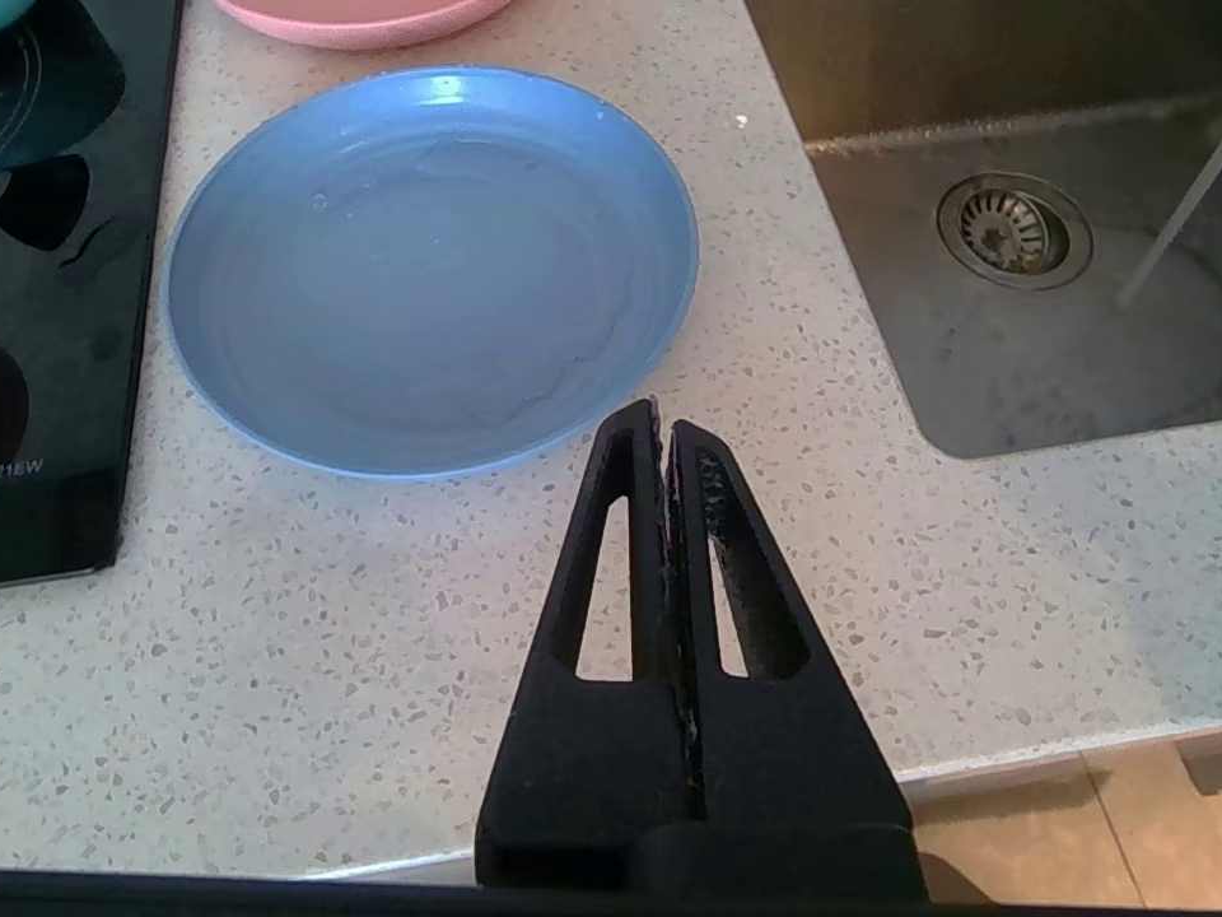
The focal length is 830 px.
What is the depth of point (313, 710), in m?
0.272
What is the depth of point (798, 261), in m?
0.356
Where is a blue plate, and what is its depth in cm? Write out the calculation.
Pixel: (425, 266)
Edge pixels: (172, 341), (691, 204)
Size in the image = sqrt((691 - 172)^2 + (341 - 204)^2) = 537 px
Real size ≈ 21.2 cm
Depth = focal length * real size / size in the image = 830 * 21.2 / 537 = 32.8 cm
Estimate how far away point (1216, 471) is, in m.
0.303
